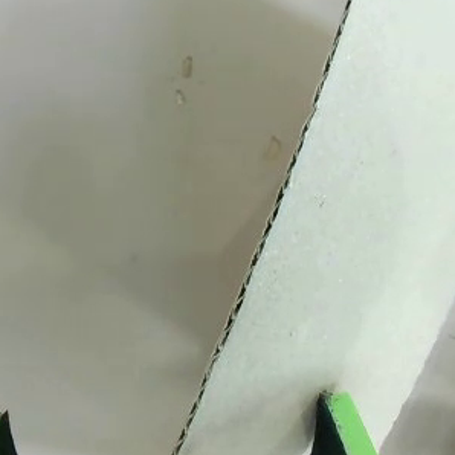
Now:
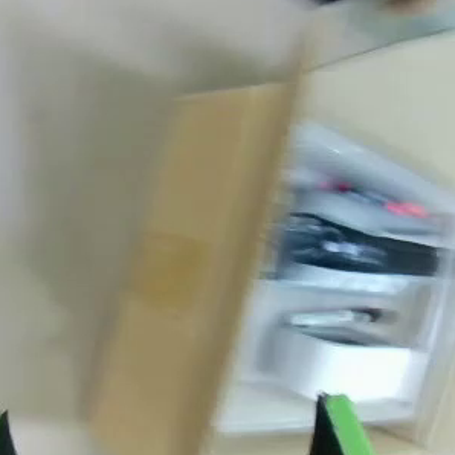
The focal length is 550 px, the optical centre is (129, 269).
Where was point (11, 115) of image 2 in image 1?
[149, 63]
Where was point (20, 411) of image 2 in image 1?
[114, 444]
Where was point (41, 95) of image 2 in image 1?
[195, 40]
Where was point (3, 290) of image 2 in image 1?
[113, 298]
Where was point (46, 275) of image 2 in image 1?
[173, 285]
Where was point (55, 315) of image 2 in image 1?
[178, 336]
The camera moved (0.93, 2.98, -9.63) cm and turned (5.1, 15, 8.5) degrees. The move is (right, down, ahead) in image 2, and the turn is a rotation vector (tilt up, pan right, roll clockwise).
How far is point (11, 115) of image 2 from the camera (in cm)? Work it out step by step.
Match in image 1: (149, 63)
Lens distortion: too large to triangulate
Estimated depth: about 32.9 cm
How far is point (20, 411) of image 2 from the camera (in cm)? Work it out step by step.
Match in image 1: (114, 444)
Lens distortion: too large to triangulate
Estimated depth: about 37.4 cm
